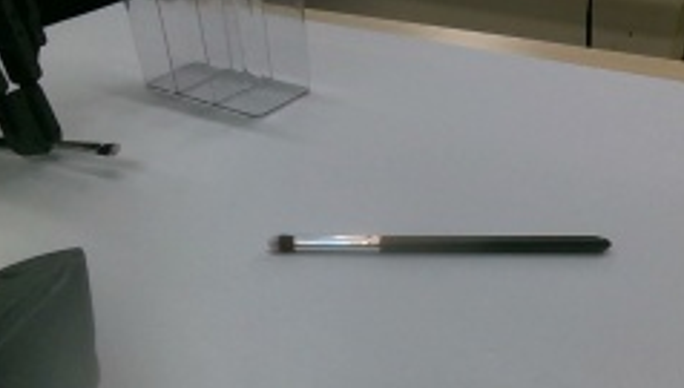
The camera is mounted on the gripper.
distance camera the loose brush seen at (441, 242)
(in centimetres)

28.6

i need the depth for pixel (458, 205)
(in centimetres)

31.8

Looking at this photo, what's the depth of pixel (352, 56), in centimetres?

51.9

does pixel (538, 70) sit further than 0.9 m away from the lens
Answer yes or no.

no

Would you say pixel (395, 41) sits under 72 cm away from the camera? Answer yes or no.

yes

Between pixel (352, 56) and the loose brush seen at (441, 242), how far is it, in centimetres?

27.2

